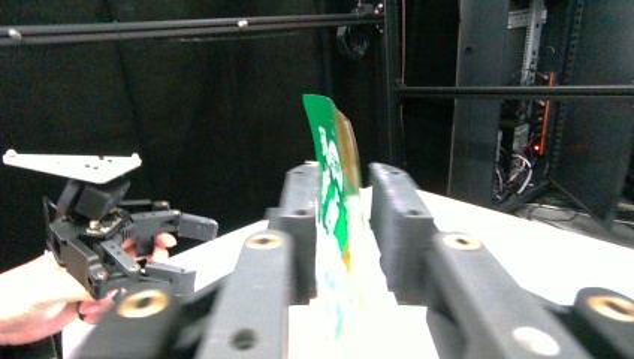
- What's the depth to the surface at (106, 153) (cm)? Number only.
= 102
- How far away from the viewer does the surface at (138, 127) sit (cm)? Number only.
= 105
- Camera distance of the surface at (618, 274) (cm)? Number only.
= 34
